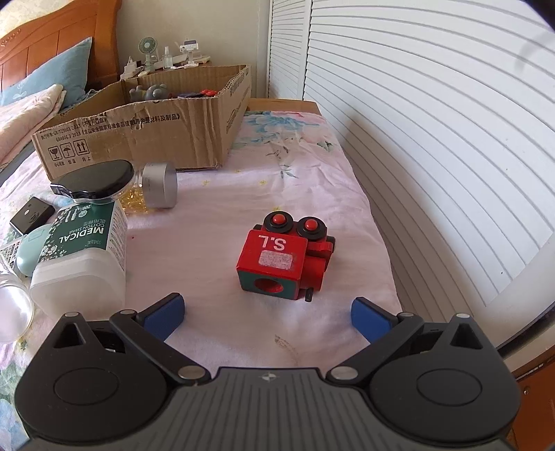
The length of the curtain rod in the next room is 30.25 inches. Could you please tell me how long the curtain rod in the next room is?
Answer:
The curtain rod in the next room is 30.25 inches long.
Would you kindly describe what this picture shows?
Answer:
A small red and black object sits on a pale, worn-looking surface, with two black rounded gripper parts in front, a brown open box behind, and several black, white and silver items to the left.
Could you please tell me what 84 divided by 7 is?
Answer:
84 divided by 7 is 12.
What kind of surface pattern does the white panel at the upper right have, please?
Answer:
Parallel ridges or slats
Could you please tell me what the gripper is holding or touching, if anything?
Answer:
The gripper doesn't appear to be holding anything.
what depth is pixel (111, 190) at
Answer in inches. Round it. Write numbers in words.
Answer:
six inches
